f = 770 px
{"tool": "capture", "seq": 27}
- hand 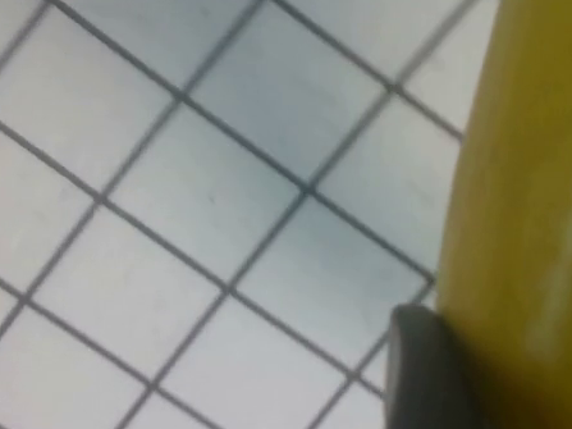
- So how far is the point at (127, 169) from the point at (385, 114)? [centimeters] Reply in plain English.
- About 8.1 cm, straight-line.
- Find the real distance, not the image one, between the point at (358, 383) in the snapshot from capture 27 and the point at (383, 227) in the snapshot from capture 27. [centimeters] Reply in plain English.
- Roughly 5.0 cm in a straight line.
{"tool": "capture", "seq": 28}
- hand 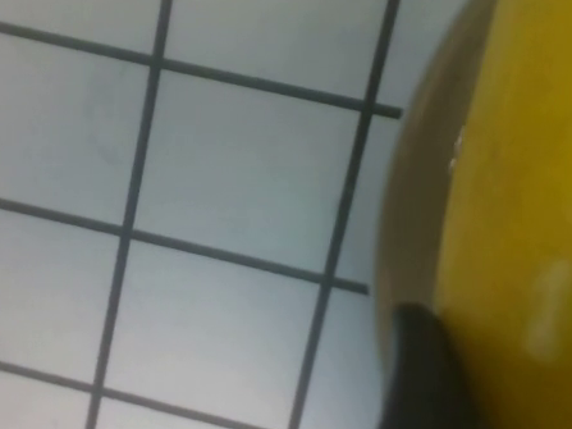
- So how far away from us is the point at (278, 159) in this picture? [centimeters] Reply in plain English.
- Depth: 17.8 cm.
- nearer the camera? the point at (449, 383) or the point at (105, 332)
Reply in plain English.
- The closer one is the point at (449, 383).
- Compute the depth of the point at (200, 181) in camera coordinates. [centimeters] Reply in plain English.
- The point at (200, 181) sits about 18.1 cm away.
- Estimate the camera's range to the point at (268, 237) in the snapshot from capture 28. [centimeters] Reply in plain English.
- I'd estimate 18.1 cm.
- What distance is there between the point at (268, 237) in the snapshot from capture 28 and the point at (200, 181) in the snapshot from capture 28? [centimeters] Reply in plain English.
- Somewhere around 2.1 cm.
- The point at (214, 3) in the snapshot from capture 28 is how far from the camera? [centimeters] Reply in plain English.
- Around 17.5 cm.
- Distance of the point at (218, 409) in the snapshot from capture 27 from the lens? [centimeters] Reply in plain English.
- I'd estimate 24.6 cm.
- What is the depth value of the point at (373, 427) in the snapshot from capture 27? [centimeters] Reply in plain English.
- Approximately 24.6 cm.
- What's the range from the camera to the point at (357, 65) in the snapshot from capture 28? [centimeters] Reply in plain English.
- That's 17.3 cm.
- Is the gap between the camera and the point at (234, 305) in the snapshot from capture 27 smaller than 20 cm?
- No.
